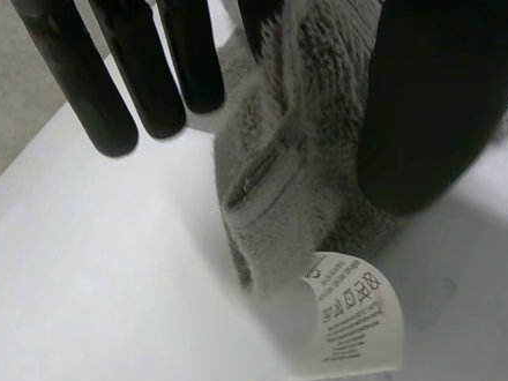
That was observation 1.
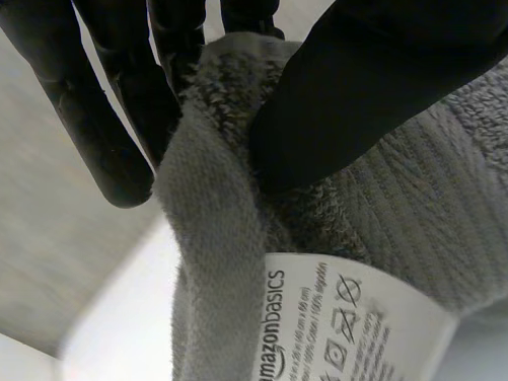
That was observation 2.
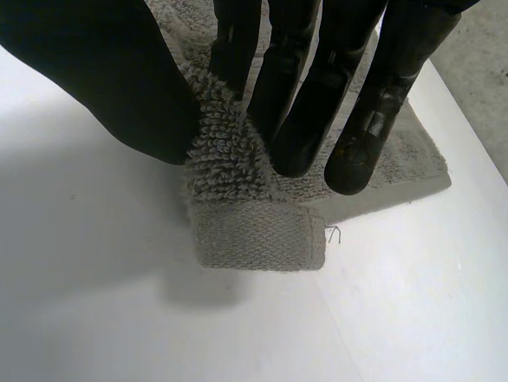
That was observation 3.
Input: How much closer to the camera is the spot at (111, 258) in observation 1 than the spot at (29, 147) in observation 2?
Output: 25.6 cm
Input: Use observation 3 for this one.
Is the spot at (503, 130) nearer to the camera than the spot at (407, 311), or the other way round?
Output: the spot at (407, 311)
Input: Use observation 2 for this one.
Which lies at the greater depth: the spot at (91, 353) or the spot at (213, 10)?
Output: the spot at (213, 10)
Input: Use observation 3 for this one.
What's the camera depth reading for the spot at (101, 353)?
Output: 11.1 cm
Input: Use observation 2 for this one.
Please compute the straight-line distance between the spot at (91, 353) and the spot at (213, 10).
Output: 55.2 cm
